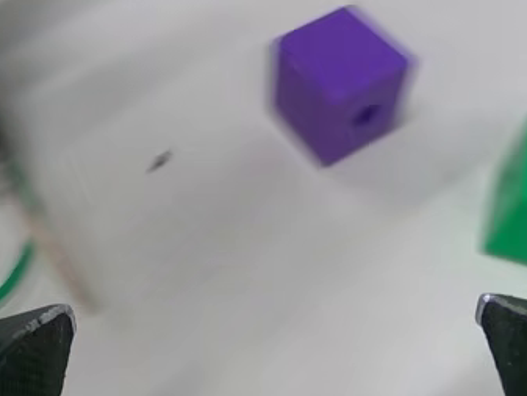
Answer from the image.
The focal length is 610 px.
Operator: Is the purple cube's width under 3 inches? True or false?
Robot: true
